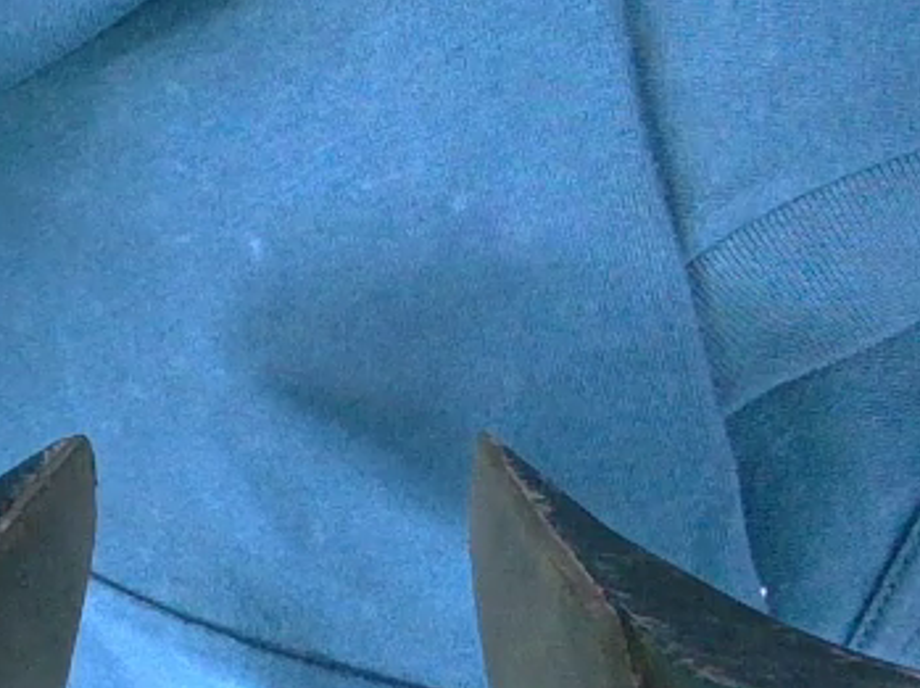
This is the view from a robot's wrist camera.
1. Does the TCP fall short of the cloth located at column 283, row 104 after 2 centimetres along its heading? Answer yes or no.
yes
